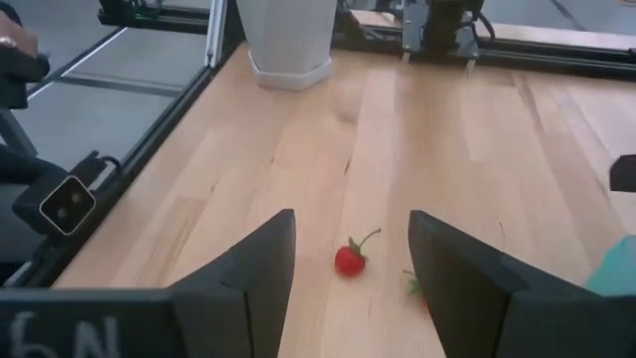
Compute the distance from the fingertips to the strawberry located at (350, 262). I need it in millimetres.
180 mm
